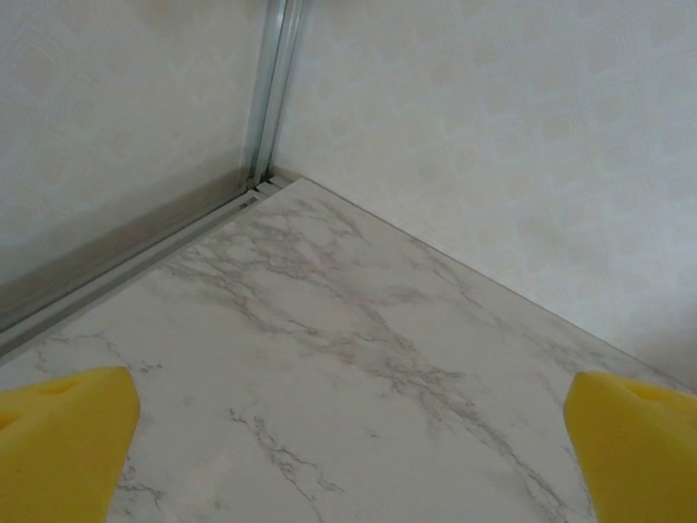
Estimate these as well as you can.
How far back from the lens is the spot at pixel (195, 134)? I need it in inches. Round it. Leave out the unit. 18
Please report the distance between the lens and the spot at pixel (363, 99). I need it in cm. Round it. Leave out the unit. 50
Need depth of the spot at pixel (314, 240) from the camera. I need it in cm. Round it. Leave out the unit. 49
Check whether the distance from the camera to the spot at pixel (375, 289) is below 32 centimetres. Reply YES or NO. NO
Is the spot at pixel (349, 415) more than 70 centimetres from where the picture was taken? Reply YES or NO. NO
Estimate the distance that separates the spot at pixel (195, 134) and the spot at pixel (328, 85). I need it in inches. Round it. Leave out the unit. 7
